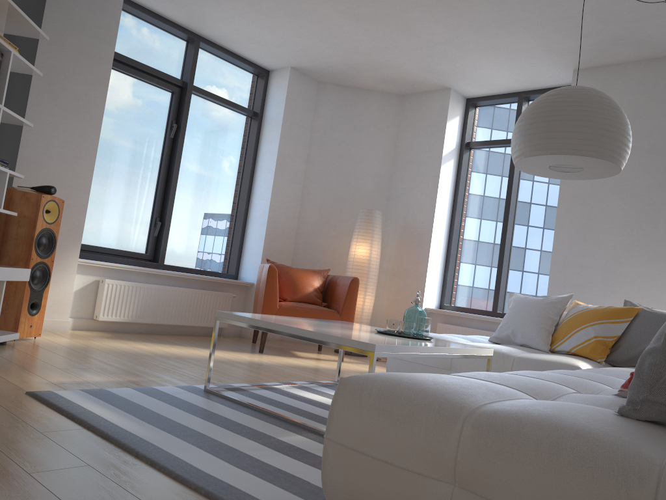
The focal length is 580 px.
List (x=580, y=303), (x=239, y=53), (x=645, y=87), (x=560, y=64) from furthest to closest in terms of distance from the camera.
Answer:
1. (x=239, y=53)
2. (x=560, y=64)
3. (x=645, y=87)
4. (x=580, y=303)

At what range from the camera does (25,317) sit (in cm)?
391

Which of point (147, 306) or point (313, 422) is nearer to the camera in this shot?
point (313, 422)

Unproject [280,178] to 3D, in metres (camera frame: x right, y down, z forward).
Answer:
(-0.57, -0.79, 6.32)

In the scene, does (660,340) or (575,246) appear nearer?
(660,340)

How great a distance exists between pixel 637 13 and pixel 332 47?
8.73 feet

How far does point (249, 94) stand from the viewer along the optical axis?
652cm

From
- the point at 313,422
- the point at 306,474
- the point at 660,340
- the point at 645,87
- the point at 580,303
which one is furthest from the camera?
the point at 645,87

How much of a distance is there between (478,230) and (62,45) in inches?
172

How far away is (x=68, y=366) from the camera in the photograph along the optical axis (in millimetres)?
3278

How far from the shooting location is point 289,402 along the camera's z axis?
3098 millimetres

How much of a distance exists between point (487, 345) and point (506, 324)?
1.82 feet

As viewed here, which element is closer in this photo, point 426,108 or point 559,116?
point 559,116

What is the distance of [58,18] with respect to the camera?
4490mm

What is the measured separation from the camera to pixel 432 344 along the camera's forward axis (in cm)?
291

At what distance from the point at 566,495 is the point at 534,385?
72 centimetres

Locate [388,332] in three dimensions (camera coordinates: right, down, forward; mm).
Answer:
(302, 446, 3130)

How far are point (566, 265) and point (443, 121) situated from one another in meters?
2.09

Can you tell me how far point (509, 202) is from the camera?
19.7 feet

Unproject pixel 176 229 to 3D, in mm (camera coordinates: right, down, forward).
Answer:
(-1606, -210, 5923)

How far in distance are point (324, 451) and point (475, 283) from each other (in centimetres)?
493

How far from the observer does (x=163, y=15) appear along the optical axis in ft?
18.0

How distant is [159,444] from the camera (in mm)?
2053
